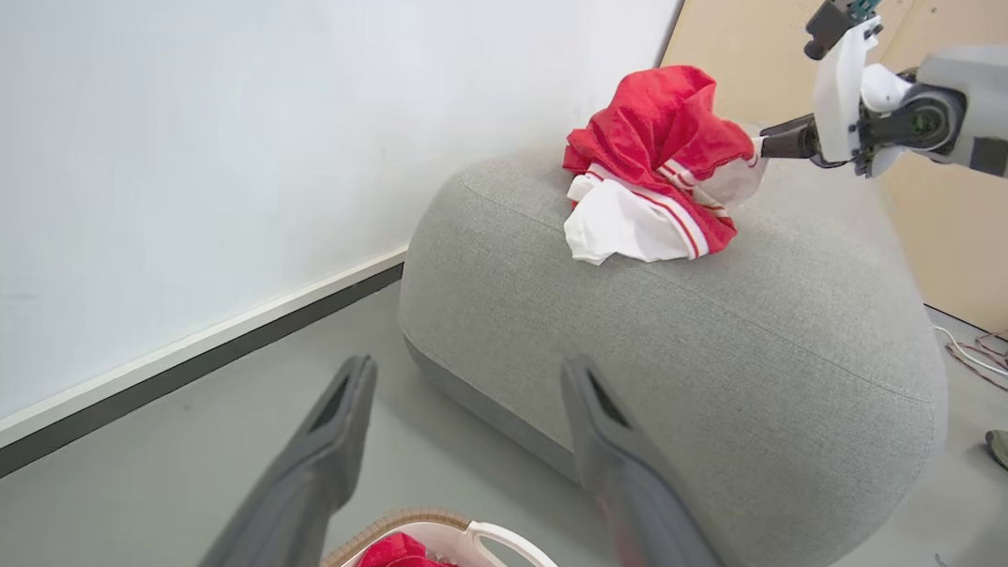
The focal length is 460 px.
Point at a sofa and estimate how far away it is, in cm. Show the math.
Pixel: (701, 348)
Opposite edges: (441, 189), (944, 438)
Size in the image = √((944 - 441)² + (438 - 189)²) = 561 px
Physical size ≈ 51.2 cm
Distance = focal length · physical size / size in the image = 460 · 51.2 / 561 = 42.0 cm
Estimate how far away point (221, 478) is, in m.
0.523
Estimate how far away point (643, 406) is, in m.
0.437
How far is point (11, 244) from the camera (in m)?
0.385
